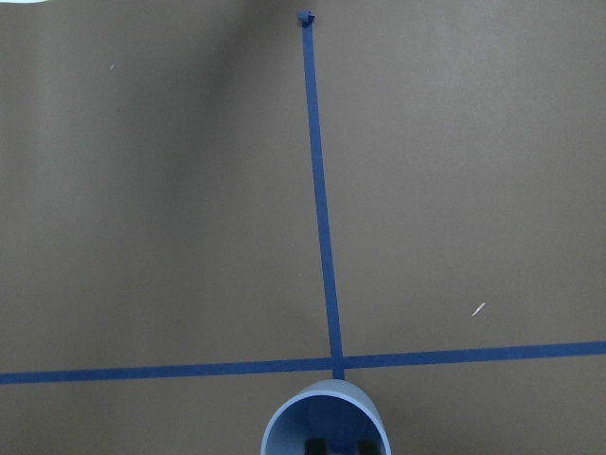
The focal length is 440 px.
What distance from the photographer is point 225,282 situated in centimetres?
40.1

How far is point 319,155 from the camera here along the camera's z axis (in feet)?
1.334

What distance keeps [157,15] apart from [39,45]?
140mm

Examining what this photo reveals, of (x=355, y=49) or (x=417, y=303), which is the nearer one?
(x=417, y=303)

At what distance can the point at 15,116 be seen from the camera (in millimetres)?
468

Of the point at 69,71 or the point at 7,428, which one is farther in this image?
the point at 69,71

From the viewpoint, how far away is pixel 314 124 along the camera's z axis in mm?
413

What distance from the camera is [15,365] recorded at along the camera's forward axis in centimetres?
42.0

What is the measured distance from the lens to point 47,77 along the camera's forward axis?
18.50 inches

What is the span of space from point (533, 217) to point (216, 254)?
0.279 meters

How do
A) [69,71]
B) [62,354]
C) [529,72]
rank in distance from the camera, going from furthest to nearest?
[69,71]
[62,354]
[529,72]

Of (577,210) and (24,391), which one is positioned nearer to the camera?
(577,210)

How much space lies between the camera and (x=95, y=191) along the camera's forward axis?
438mm

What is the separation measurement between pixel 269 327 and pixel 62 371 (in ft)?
0.667

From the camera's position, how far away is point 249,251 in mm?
402

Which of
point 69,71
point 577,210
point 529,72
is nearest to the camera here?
point 577,210

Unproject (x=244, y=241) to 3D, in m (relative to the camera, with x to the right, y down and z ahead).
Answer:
(-0.055, 0.014, 0.405)

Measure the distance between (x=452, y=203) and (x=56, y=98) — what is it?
0.417m

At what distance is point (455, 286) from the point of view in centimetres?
36.9

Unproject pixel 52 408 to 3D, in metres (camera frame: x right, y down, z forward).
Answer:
(-0.235, 0.170, 0.408)

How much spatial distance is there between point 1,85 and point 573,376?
623mm

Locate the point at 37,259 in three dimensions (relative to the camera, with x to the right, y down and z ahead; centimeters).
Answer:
(-26.6, 3.3, 43.5)

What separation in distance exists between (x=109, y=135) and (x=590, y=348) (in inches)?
18.74
